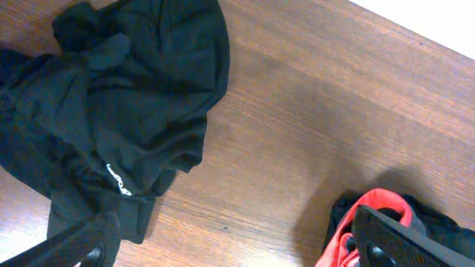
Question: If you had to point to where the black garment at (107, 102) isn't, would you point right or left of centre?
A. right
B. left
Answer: A.

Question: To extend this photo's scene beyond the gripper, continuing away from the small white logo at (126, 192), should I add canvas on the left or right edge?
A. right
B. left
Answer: A.

